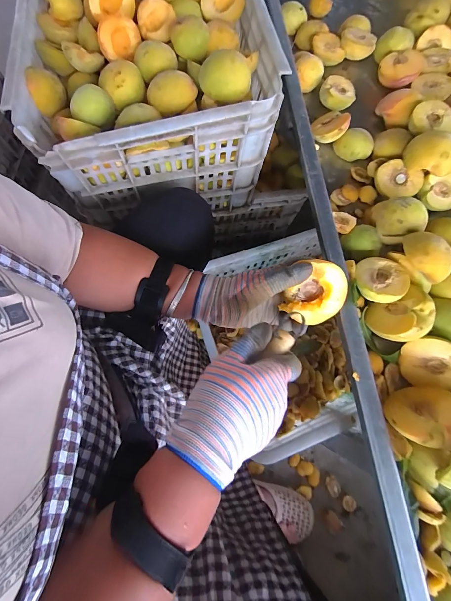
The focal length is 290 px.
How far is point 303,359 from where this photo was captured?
0.632 meters

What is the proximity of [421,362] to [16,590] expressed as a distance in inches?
17.07

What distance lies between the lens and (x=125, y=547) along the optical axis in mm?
218

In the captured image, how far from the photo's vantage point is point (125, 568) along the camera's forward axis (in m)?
0.221

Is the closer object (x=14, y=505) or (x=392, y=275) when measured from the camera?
(x=14, y=505)

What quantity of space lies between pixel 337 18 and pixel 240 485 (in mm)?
966

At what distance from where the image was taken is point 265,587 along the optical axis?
0.353m

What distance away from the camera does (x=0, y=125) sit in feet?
1.437

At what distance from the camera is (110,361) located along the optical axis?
37.1 centimetres

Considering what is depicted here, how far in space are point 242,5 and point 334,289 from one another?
0.458 meters

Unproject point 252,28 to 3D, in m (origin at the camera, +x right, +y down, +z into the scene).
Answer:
(0.039, -0.409, 0.387)

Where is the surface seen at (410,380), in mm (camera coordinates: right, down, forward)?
(230, 94, 416)

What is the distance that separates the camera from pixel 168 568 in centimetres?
21.6

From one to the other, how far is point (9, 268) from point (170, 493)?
20.4 cm

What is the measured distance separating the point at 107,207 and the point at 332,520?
84.4 centimetres

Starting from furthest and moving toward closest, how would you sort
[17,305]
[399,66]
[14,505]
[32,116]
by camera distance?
[399,66], [32,116], [17,305], [14,505]

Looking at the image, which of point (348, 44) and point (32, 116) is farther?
point (348, 44)

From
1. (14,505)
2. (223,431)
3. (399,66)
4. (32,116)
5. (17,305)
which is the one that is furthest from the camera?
(399,66)

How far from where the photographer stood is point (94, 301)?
0.345 meters

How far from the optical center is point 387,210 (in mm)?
409

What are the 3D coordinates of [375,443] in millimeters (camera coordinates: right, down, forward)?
(154, 146, 354)

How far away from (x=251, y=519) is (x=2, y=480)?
37.0 centimetres

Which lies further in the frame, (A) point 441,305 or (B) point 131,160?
(A) point 441,305
